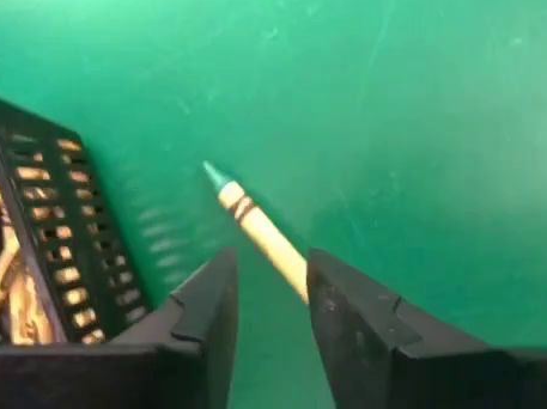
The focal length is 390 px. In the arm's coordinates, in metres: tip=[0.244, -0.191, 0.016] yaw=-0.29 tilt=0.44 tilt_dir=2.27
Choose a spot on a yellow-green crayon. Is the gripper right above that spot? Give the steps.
Yellow-green crayon: at (251, 218)
Spot straight below the gripper: (290, 249)
Offset right in the image ≈ -0.014 m
Offset up in the image ≈ 0.009 m
Image right, in the arm's axes = (cos(yaw), sin(yaw)) = (cos(-0.29), sin(-0.29)) = (0.958, -0.286)
Image up, in the arm's axes = (-sin(yaw), cos(yaw)) = (0.286, 0.958)
Move = offset right × image right + offset up × image up = -0.014 × (0.958, -0.286) + 0.009 × (0.286, 0.958) = (-0.011, 0.013) m
Target = tip + move = (0.244, -0.191) + (-0.011, 0.013) = (0.233, -0.178) m
Distance to move = √((-0.011)² + 0.013²) = 0.017 m
Lined up (within 0.02 m)? 0.017 < 0.02, so yes
